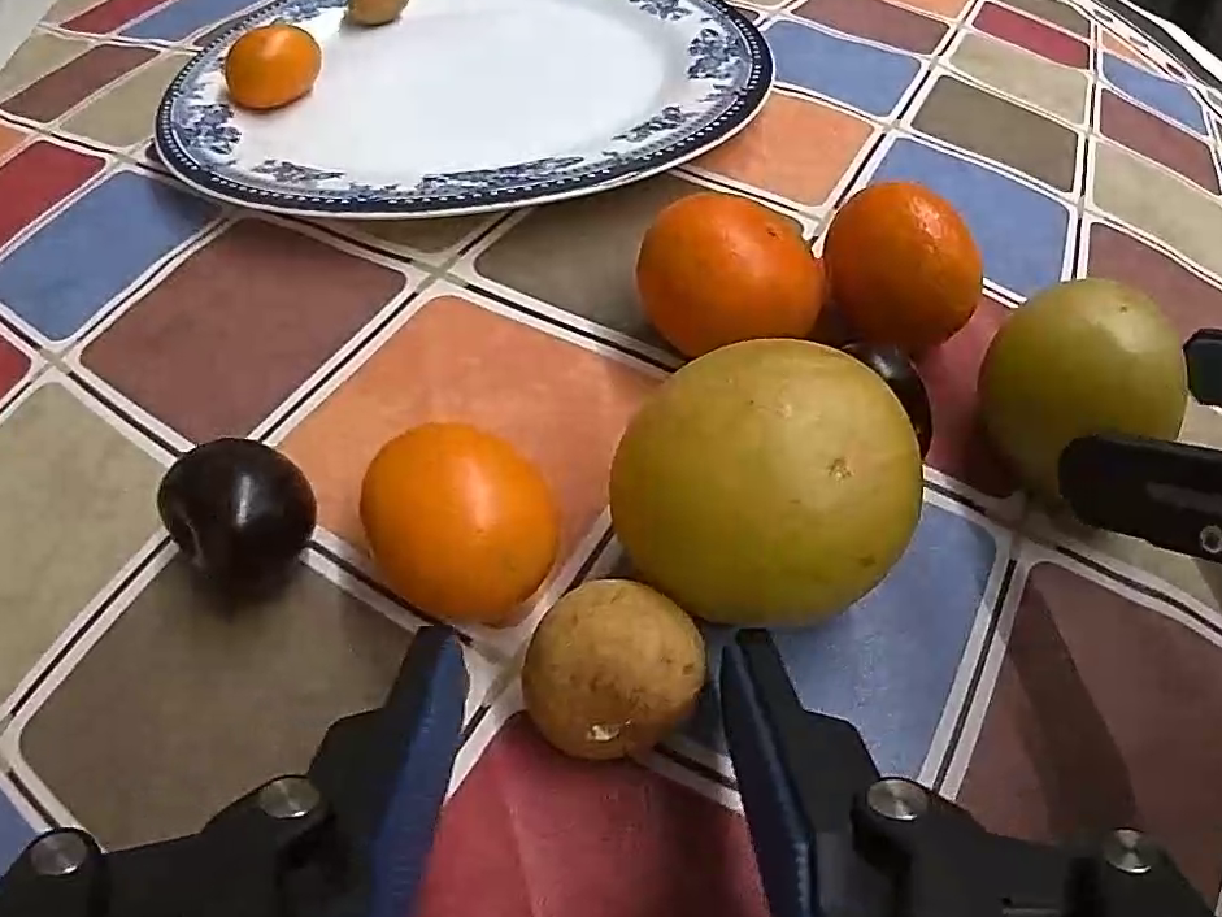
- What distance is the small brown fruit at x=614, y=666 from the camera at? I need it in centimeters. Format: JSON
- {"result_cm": 11.1}
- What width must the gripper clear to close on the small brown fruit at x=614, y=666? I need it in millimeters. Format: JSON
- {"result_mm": 29}
